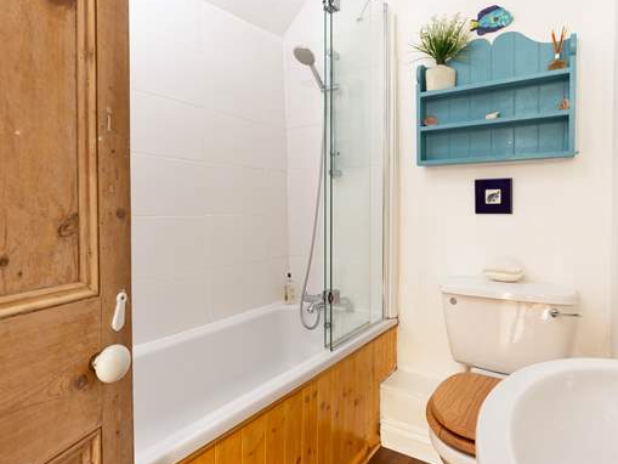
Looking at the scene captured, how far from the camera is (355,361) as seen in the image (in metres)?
1.59

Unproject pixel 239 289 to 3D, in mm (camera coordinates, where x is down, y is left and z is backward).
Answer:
(310, 361, -2069)

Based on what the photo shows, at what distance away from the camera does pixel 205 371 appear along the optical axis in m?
1.83

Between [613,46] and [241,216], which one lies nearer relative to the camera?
[613,46]

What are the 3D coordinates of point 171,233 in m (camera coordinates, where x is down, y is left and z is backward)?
(0.01, 0.61, -1.78)

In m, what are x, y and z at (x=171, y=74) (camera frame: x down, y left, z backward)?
(-0.69, 0.60, -1.78)

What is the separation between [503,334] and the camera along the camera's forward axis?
1397 millimetres

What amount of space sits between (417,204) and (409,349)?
2.38 feet

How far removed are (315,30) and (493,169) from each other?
1.27 meters

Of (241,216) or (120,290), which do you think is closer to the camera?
(120,290)

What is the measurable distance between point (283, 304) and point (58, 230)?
5.73 feet

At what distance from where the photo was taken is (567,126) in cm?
143

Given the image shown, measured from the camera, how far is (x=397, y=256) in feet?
6.26

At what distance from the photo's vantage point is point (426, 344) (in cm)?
183

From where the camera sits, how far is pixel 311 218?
2.24 m

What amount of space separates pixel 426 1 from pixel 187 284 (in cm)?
172

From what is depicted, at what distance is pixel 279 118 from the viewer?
7.46 feet

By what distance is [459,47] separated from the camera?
1650 mm

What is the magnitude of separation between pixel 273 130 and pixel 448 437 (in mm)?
1767

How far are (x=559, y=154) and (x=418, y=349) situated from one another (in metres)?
1.07

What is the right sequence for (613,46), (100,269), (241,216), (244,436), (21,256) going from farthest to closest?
(241,216)
(613,46)
(244,436)
(100,269)
(21,256)

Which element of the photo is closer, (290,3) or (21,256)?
(21,256)

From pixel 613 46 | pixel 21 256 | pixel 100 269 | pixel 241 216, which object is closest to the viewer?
pixel 21 256
